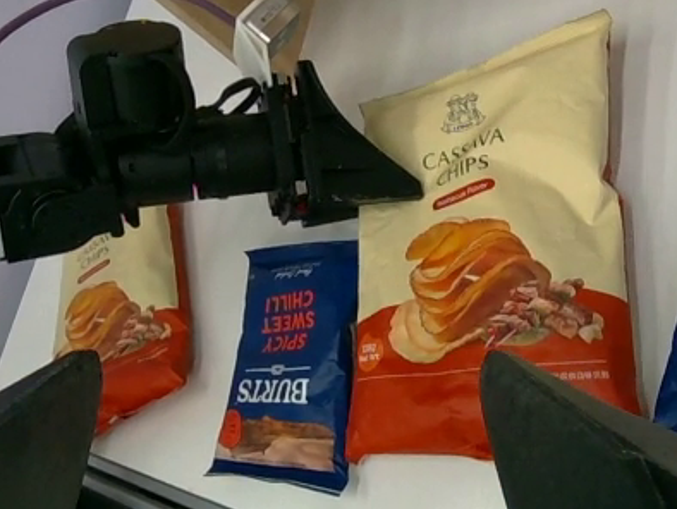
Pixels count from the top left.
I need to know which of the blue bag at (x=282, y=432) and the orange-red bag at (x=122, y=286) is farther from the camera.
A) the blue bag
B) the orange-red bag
B)
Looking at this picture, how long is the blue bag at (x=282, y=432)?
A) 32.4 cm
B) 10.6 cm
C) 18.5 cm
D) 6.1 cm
C)
